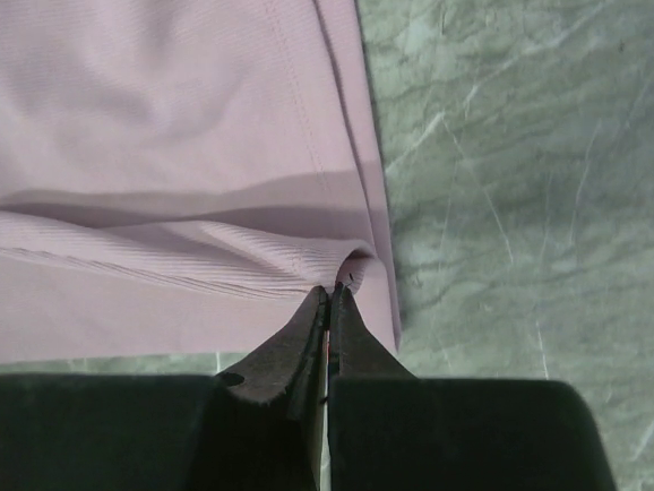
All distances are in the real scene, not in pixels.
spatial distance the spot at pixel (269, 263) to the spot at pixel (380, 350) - 3.7in
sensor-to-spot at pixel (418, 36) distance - 6.1in
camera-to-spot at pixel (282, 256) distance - 6.7in
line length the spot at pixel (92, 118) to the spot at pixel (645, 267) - 9.2in
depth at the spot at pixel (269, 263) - 7.0in
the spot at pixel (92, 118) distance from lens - 7.3in
